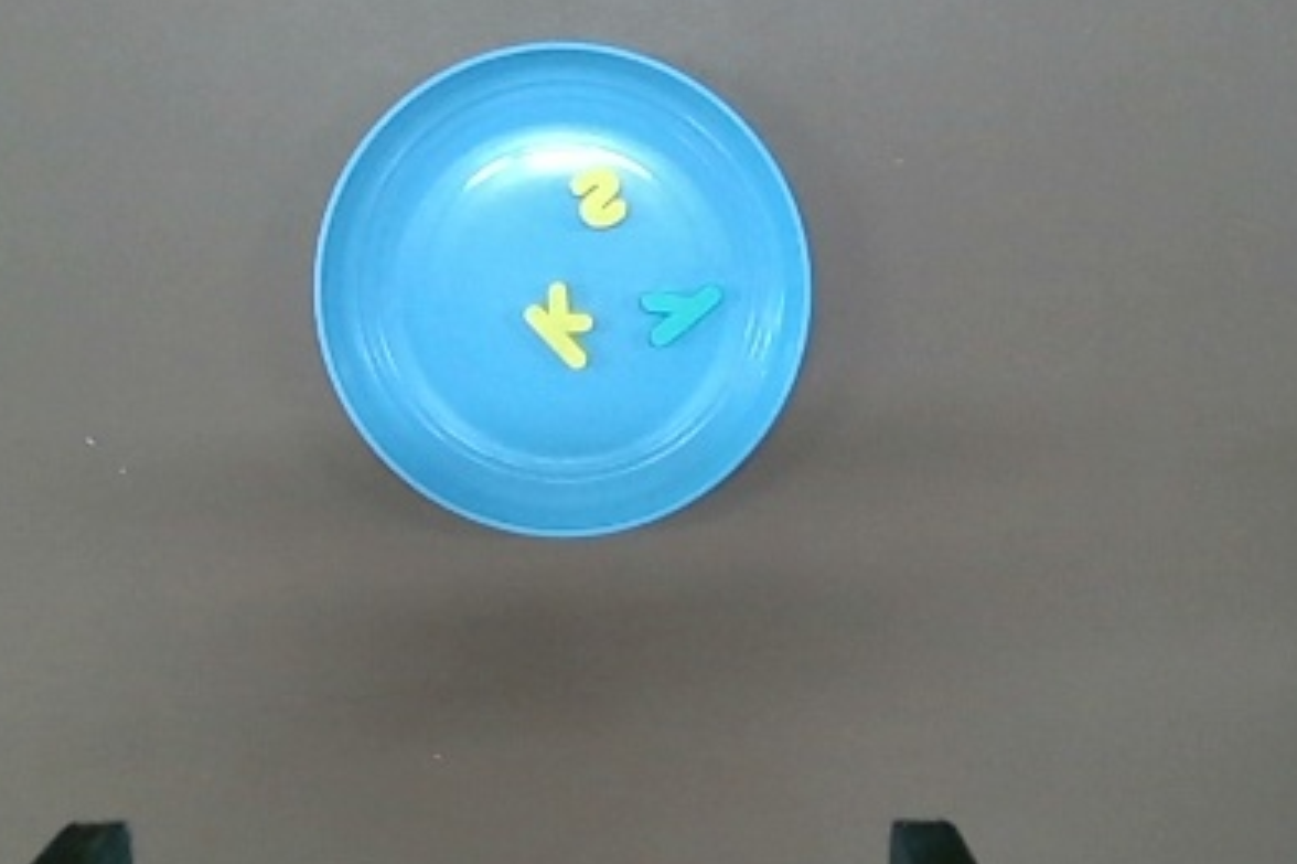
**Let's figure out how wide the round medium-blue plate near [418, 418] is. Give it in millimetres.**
197

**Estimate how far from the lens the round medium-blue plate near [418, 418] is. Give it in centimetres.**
52.7

